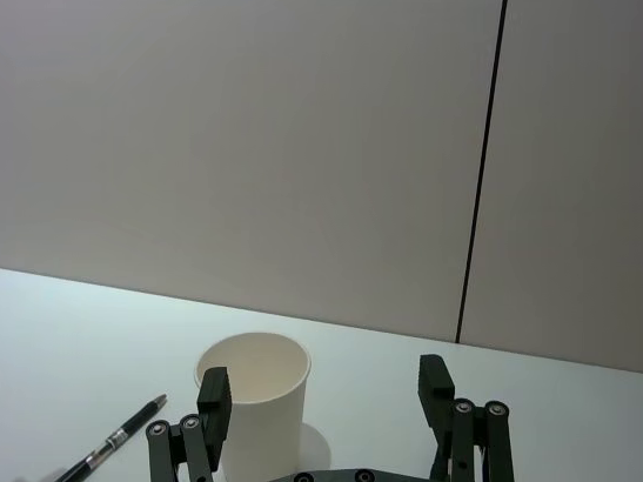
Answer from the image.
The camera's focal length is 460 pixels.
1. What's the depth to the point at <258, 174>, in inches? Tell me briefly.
The point at <258, 174> appears at a camera distance of 22.0 inches.
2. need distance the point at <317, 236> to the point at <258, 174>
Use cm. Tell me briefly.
The point at <317, 236> and the point at <258, 174> sit about 10.5 centimeters from each other.
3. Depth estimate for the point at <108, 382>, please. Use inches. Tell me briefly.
In camera coordinates, the point at <108, 382> has a depth of 20.2 inches.
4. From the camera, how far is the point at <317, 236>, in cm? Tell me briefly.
The camera sees the point at <317, 236> at a depth of 57.0 centimeters.
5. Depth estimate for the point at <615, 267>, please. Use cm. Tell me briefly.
The estimated depth of the point at <615, 267> from the camera is 47.9 centimeters.
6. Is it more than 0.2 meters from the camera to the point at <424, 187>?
Yes.
